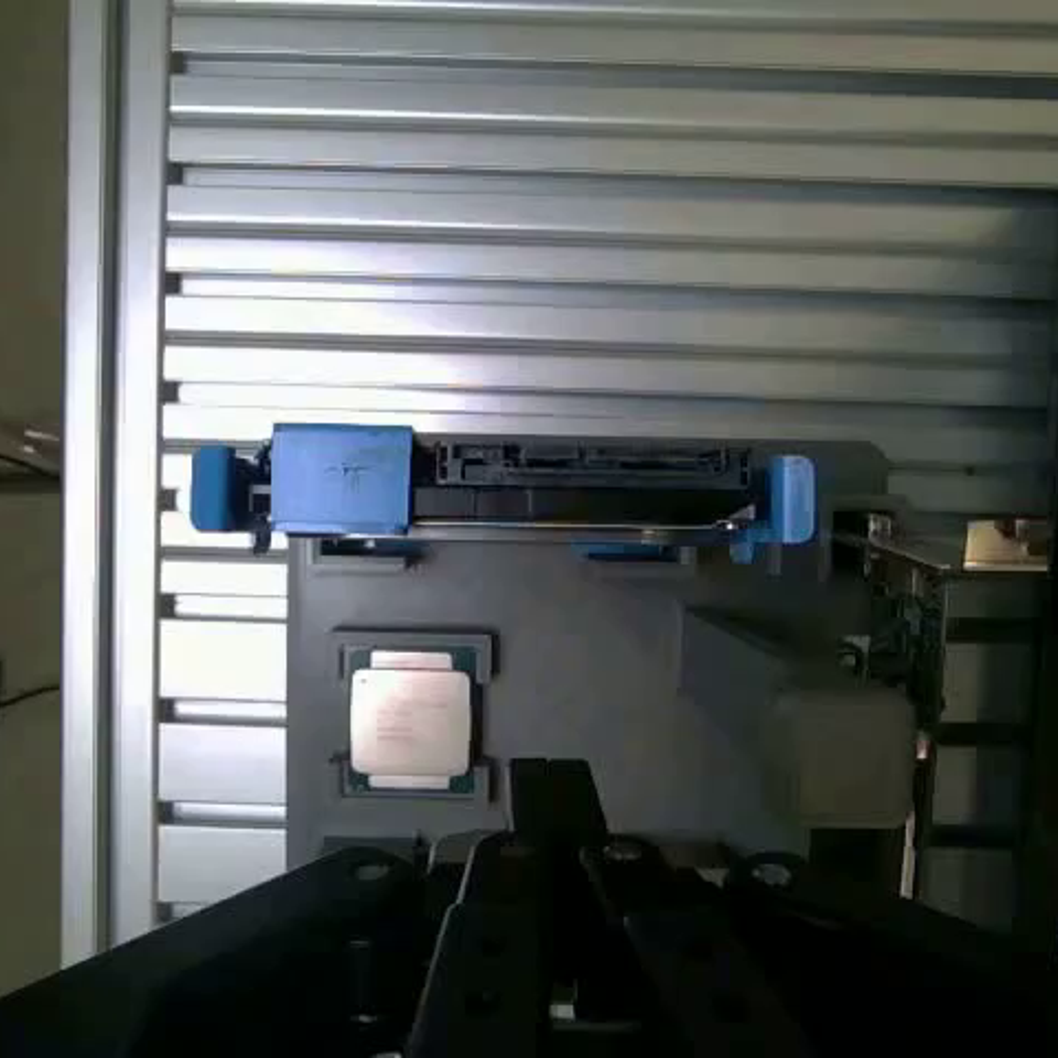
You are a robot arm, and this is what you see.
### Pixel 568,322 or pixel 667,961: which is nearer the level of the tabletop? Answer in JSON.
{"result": "pixel 568,322"}

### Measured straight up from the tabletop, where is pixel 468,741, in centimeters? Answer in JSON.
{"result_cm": 2.2}

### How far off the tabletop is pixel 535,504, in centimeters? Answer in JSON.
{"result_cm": 15.9}

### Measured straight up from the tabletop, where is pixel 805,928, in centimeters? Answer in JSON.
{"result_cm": 23.2}

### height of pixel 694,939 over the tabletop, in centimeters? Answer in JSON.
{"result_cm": 24.0}

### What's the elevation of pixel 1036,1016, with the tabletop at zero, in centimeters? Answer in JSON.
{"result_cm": 24.9}

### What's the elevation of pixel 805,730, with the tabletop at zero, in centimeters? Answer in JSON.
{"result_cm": 14.8}

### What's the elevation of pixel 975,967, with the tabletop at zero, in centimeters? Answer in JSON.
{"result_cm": 24.3}

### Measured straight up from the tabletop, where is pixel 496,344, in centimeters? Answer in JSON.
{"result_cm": 0.0}

